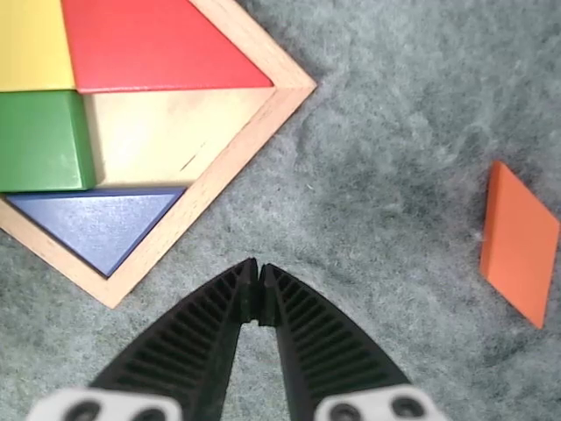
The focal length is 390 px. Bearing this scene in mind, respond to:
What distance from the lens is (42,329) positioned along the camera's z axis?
0.574 feet

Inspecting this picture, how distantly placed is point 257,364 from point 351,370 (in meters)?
0.104

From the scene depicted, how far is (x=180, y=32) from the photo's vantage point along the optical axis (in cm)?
13.3

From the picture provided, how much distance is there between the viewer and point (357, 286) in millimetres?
168

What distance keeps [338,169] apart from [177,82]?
0.067 m

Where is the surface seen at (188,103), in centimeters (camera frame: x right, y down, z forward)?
(-3.7, -4.0, 14.6)

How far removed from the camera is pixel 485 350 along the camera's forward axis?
177 millimetres

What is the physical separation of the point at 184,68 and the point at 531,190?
138 millimetres

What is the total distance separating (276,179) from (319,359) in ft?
0.270

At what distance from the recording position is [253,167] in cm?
15.4

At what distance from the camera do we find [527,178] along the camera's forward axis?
6.05 inches

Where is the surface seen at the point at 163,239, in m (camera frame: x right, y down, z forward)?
(-0.049, 0.011, 0.153)

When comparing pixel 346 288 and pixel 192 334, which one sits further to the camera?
pixel 346 288

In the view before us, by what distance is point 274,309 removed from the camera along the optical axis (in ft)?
0.370

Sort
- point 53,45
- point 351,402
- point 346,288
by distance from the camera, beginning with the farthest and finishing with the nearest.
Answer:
point 346,288, point 53,45, point 351,402

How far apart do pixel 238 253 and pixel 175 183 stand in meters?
0.038

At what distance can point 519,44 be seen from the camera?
14.1 cm

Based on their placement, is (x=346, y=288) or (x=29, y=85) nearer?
(x=29, y=85)

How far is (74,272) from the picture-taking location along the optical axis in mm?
158

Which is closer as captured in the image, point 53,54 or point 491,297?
point 53,54

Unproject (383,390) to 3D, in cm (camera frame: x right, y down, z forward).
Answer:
(1.8, 3.4, 7.6)

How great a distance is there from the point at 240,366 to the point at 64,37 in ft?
0.481

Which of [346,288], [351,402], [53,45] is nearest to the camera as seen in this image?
[351,402]
